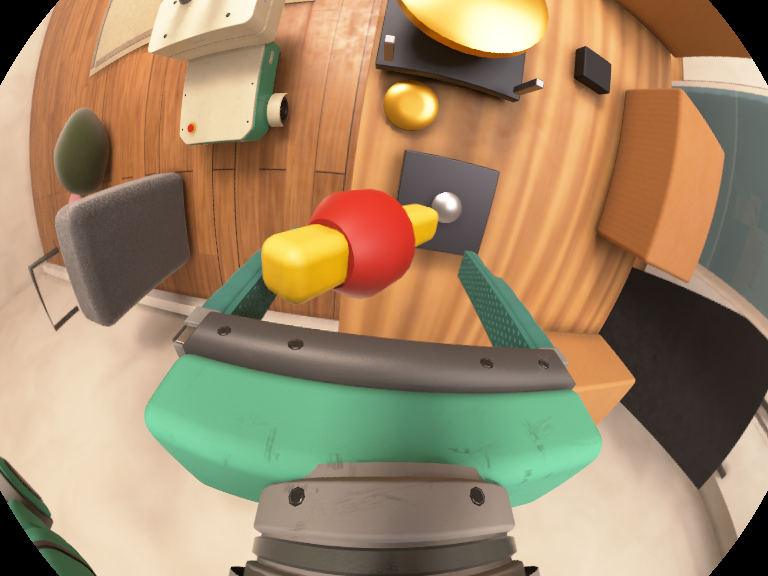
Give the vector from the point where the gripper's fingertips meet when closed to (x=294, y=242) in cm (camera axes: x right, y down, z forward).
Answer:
(-3.5, 1.1, -10.8)

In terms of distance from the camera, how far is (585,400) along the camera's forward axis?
328 mm

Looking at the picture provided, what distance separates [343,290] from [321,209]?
0.141ft

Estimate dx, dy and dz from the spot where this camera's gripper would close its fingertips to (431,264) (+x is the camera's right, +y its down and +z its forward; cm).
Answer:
(7.0, -0.6, 17.6)

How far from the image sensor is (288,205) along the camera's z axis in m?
1.06

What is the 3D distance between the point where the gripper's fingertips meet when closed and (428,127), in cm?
20.1

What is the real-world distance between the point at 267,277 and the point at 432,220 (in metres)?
0.13

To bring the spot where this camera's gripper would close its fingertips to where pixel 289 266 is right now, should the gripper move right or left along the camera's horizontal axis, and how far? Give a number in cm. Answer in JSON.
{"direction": "left", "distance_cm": 3.6}

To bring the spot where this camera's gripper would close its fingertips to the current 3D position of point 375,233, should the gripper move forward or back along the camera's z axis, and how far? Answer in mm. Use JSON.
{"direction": "back", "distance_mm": 89}

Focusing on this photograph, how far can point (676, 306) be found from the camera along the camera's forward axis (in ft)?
1.74

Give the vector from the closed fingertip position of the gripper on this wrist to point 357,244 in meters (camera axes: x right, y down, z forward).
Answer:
(-0.012, 0.009, -0.091)

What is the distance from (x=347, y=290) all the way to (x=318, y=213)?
0.137ft

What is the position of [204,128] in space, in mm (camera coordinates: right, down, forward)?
(-667, -592, 682)

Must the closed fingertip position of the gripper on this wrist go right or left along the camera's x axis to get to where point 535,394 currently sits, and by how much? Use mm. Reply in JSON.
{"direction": "right", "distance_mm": 45}

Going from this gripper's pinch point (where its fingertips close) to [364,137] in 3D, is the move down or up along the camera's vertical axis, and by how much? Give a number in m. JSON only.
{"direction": "up", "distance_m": 0.162}

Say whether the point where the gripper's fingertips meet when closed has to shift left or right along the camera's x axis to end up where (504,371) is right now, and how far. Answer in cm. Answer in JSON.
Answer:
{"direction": "right", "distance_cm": 3.8}

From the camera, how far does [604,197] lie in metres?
0.31

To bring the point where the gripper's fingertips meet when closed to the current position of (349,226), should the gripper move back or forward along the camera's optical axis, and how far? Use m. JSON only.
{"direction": "back", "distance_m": 0.091}

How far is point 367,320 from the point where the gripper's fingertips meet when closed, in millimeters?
243

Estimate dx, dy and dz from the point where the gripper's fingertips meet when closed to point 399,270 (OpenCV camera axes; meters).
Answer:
(0.008, 0.020, -0.071)
